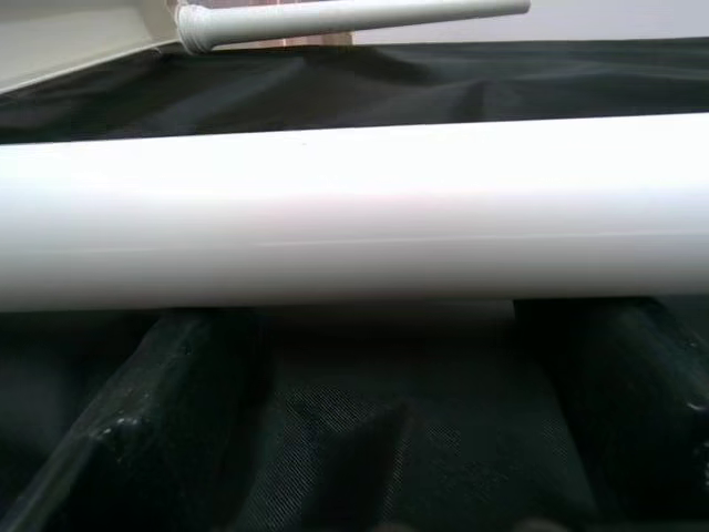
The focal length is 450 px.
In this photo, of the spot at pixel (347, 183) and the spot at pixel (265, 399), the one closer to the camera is the spot at pixel (347, 183).
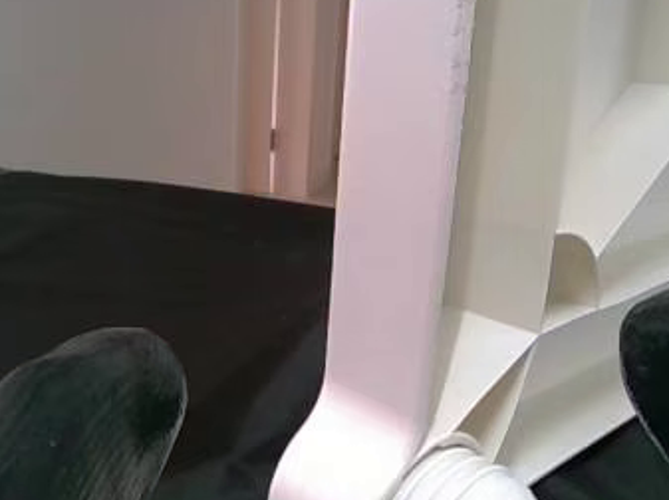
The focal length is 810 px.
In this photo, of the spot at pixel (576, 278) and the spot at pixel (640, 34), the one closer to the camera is the spot at pixel (576, 278).
